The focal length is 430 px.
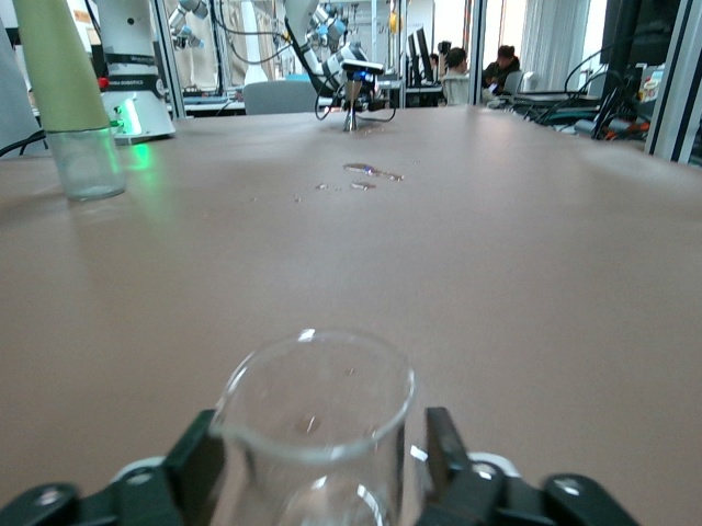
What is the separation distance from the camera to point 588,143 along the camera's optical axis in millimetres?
783

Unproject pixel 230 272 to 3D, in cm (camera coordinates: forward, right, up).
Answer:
(32.6, -9.4, -0.6)

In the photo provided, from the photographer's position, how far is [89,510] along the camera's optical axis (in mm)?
101

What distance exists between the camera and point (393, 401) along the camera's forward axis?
0.193m

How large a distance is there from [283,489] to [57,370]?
0.492 ft

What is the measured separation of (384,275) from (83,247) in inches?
11.04

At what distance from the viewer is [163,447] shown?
0.173m

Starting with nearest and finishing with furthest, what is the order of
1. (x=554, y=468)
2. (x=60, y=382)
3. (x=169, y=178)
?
(x=554, y=468), (x=60, y=382), (x=169, y=178)

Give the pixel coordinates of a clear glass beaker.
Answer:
(319, 422)

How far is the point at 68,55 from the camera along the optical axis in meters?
0.480

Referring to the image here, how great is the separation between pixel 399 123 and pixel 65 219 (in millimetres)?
926

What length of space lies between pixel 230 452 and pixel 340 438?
0.044m

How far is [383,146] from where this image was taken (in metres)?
0.843

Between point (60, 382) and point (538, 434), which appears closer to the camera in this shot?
point (538, 434)

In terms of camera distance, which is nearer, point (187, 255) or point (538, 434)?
point (538, 434)

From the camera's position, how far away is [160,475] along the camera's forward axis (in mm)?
108

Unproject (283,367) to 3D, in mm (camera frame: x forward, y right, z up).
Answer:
(214, -35, -52)

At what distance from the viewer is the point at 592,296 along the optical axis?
269mm
